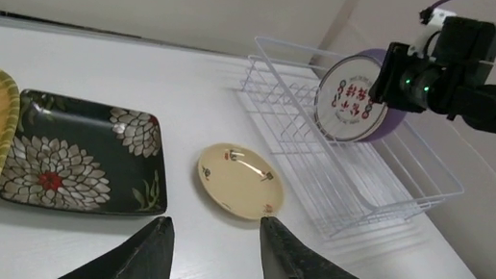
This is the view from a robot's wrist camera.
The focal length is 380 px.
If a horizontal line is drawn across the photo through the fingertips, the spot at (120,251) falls below it.
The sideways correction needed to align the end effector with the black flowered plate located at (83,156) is 18.4 centimetres to the left.
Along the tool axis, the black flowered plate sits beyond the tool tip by 25.3 centimetres.
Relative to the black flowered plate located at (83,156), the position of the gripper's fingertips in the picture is lower.
